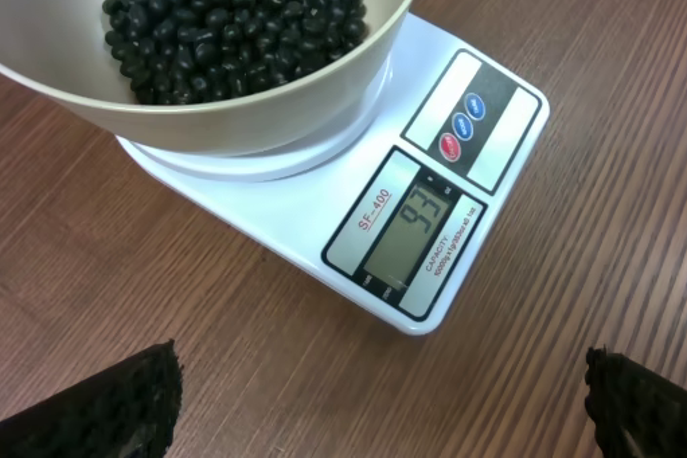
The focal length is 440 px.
In the hand cam, gripper up or down to aim squarely at the bowl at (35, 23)?
Up.
Where is the bowl left-right relative to the gripper fingers, and how far?
Left 14.2cm.
camera to the bowl distance pls
About 17.1cm.
How far to go forward till I'm level with the display at (394, 257)?
About 10.4cm.
How much more forward travel do the fingers need to be level with the scale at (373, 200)?
About 12.0cm.
The gripper needs to line up with the scale; what side-to-side move does that take?
Left 1.0cm.
